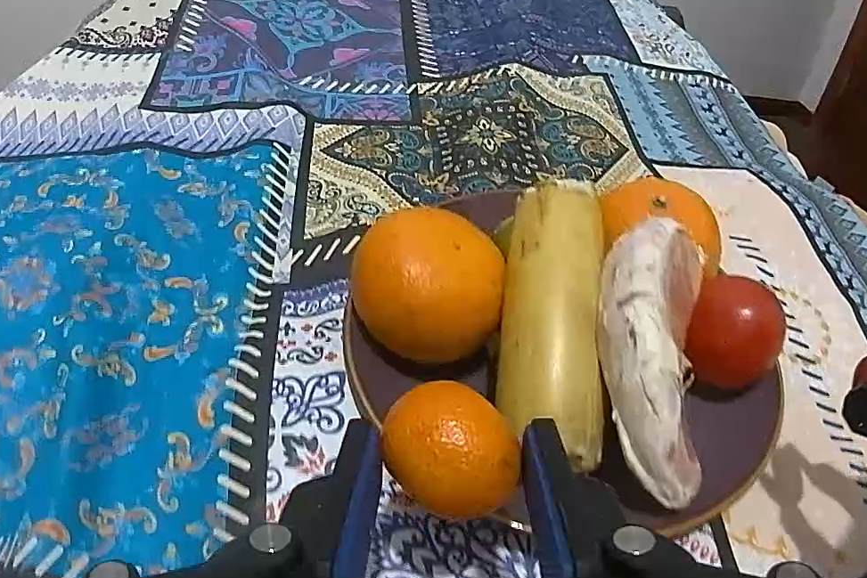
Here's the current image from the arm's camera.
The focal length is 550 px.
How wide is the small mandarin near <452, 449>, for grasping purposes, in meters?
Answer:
Roughly 0.037 m
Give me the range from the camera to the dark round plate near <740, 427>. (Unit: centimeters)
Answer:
Roughly 20.2 cm
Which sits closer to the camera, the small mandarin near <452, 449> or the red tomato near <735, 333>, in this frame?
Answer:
The small mandarin
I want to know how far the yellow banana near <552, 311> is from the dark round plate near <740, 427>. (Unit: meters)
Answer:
Roughly 0.102 m
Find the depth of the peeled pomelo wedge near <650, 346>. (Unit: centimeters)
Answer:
Roughly 15.9 cm
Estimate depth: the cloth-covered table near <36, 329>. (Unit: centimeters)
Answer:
Roughly 18.4 cm
